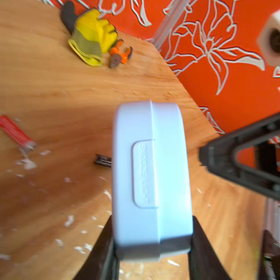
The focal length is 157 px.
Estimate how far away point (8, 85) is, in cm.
21.3
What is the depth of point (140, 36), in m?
0.67
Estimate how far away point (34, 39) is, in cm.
28.5
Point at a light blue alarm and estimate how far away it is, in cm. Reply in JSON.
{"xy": [149, 174], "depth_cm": 7.5}
